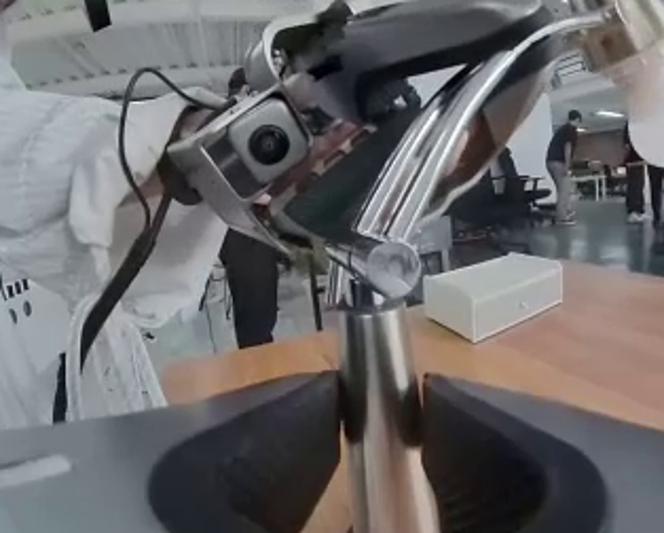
Pixel (307, 7) sits deeper in the scene than the thick post near (383, 402), by 236.5 centimeters.
By my estimate, pixel (633, 375) is 30.3 centimeters from the camera.
The estimated depth of pixel (561, 369) from the camera is 37.0 centimeters.
Between pixel (307, 7) and the thick post near (383, 402), the distance is 343.4 centimeters.
Along the camera's viewing axis, pixel (240, 60) is 394.4 centimeters out.
Comparing pixel (597, 318) and pixel (132, 9), the smaller distance from the camera belongs to pixel (597, 318).
The depth of pixel (512, 356) is 43.3 centimeters.
